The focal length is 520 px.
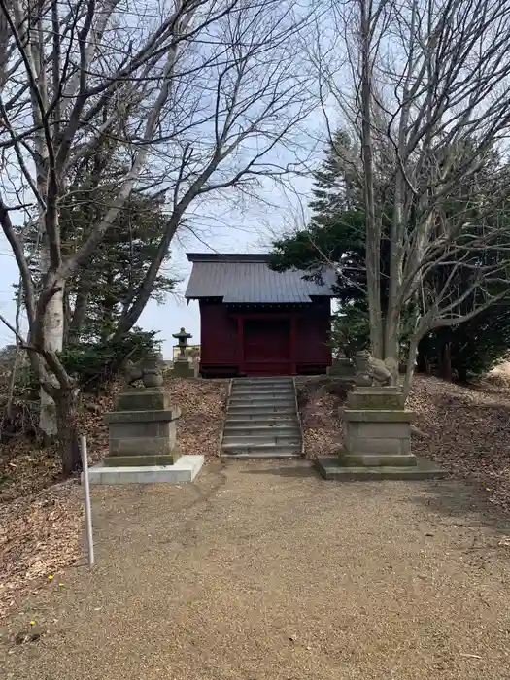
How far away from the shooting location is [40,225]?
30.1 ft

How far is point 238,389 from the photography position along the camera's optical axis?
48.1 ft

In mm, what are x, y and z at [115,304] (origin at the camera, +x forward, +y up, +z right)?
(19156, 1319, -5203)

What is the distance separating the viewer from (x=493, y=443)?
407 inches

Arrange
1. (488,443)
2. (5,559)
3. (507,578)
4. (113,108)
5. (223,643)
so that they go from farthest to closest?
1. (488,443)
2. (113,108)
3. (5,559)
4. (507,578)
5. (223,643)

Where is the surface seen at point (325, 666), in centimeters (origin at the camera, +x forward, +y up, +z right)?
(281, -178, 39)

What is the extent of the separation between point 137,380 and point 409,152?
21.2 feet

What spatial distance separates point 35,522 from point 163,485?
1865 mm

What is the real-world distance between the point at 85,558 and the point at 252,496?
259 centimetres

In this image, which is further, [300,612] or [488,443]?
[488,443]

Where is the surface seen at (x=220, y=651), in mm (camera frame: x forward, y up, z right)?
(2998, -1812, -204)

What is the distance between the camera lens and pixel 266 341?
20.3 metres

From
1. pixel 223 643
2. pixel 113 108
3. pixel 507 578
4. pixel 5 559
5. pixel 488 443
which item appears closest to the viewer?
pixel 223 643

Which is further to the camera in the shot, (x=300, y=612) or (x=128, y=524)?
(x=128, y=524)

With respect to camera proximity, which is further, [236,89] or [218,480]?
[236,89]

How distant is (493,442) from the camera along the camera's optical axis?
10398 mm

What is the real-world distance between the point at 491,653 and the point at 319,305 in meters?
17.5

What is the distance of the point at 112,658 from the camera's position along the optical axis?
2.96 meters

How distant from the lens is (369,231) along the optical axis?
34.6 ft

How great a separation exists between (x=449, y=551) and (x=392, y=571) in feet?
2.44

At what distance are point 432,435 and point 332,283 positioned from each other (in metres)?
9.50

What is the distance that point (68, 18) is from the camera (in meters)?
4.98

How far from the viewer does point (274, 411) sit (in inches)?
508
